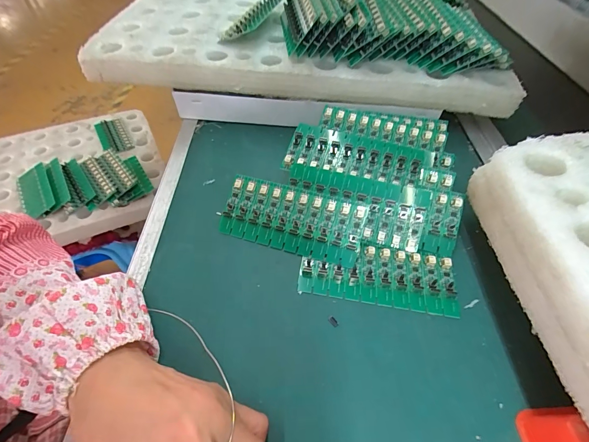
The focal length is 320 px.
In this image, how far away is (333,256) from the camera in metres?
0.299

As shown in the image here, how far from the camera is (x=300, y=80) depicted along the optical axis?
0.385m

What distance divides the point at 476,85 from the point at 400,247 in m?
0.232

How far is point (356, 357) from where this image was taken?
0.247 meters

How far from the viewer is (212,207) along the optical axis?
342 mm

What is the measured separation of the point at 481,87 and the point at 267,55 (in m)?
0.263

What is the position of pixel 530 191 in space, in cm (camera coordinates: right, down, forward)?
(16.7, -2.1, 22.4)

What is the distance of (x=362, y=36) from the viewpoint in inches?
14.96

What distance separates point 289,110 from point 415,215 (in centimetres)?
21.2

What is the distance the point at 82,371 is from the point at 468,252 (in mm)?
323

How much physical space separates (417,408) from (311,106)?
1.118 ft

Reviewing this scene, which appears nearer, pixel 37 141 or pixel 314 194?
pixel 314 194

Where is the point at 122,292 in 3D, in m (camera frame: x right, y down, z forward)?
(-0.126, 0.053, 0.233)

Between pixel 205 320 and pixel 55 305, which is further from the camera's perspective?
pixel 205 320

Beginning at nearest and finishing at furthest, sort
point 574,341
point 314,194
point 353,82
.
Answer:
1. point 574,341
2. point 314,194
3. point 353,82

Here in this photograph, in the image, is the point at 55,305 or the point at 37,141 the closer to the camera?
the point at 55,305

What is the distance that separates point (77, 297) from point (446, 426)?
261 mm

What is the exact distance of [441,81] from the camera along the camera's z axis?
0.380 meters

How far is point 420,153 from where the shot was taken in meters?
0.336

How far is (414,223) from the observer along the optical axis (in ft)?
0.997

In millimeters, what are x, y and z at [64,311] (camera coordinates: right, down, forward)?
(-143, 56, 197)

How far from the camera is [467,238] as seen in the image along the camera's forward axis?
1.034 feet

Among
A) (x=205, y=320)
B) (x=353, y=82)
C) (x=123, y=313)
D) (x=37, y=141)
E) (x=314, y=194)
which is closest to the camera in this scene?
(x=123, y=313)
